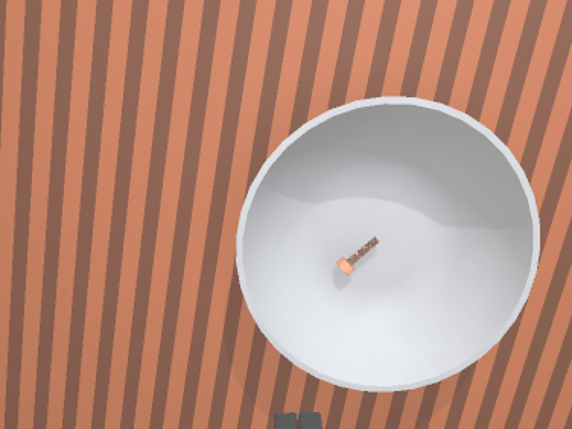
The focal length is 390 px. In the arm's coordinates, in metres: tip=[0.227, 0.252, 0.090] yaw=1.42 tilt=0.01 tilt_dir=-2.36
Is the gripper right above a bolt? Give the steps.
Bolt: at (356, 256)
Spot straight below the gripper: (297, 347)
Error right in the picture ≈ 0.031 m
Error up in the picture ≈ 0.040 m
Picture right, in the arm's axes = (cos(yaw), sin(yaw)) = (cos(1.42), sin(1.42)) = (0.150, 0.989)
Picture up, in the arm's axes = (-sin(yaw), cos(yaw)) = (-0.989, 0.150)
Move = error right × picture right + error up × picture up = 0.031 × (0.150, 0.989) + 0.040 × (-0.989, 0.150) = (-0.035, 0.037) m
New position = tip + move = (0.227, 0.252) + (-0.035, 0.037) = (0.192, 0.289) m
Length of the move = √((-0.035)² + 0.037²) = 0.051 m
Lined up (within 0.02 m)? 0.051 ≥ 0.02, so no
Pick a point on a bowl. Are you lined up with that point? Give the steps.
Bowl: at (423, 256)
Spot straight below the gripper: (297, 347)
Error right in the picture ≈ 0.068 m
Error up in the picture ≈ 0.039 m
Picture right, in the arm's axes = (cos(yaw), sin(yaw)) = (cos(1.42), sin(1.42)) = (0.150, 0.989)
Picture up, in the arm's axes = (-sin(yaw), cos(yaw)) = (-0.989, 0.150)
Move = error right × picture right + error up × picture up = 0.068 × (0.150, 0.989) + 0.039 × (-0.989, 0.150) = (-0.028, 0.073) m
New position = tip + move = (0.227, 0.252) + (-0.028, 0.073) = (0.199, 0.325) m
Length of the move = √((-0.028)² + 0.073²) = 0.078 m
Lined up (within 0.02 m)? 0.078 ≥ 0.02, so no
